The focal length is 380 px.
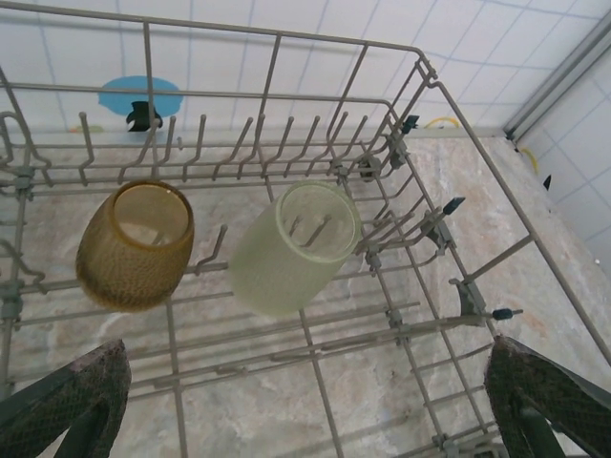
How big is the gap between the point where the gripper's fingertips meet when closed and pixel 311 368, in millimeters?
262

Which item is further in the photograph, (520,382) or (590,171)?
(590,171)

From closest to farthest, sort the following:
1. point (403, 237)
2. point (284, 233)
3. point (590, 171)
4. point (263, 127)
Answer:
point (284, 233) → point (403, 237) → point (263, 127) → point (590, 171)

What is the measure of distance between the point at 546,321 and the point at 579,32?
427mm

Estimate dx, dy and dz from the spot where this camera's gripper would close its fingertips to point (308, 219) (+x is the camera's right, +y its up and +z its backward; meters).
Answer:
(0.001, 0.040, -0.143)

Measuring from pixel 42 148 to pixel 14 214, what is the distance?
8.1 centimetres

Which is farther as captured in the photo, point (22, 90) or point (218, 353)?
point (22, 90)

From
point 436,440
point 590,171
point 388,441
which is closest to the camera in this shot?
point 436,440

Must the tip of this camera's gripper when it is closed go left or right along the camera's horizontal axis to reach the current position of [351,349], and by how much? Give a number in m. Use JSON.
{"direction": "right", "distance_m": 0.040}

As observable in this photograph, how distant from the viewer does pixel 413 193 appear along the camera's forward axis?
19.84 inches

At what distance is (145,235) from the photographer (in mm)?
215

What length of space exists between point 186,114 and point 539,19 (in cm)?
48.9

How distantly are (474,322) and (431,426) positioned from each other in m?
0.105

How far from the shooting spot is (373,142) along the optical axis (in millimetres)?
394

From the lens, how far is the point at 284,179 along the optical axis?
450 mm

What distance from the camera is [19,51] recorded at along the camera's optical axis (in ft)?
1.142

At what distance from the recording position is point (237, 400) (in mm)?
310

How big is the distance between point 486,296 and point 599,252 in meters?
0.304

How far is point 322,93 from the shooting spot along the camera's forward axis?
50.3cm

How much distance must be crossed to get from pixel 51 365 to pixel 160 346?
81 millimetres

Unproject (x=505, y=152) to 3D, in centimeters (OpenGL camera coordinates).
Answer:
(33.6, 13.1, -62.1)

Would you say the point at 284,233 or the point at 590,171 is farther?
the point at 590,171

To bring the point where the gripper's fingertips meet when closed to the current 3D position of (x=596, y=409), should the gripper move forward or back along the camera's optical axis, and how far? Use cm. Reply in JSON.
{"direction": "back", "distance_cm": 3.4}

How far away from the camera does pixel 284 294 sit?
270 millimetres

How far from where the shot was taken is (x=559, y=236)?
0.540 metres

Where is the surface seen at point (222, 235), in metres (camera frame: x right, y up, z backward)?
(-0.077, -0.004, -0.357)

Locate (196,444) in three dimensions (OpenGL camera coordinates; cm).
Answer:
(-8.3, -16.4, -28.5)
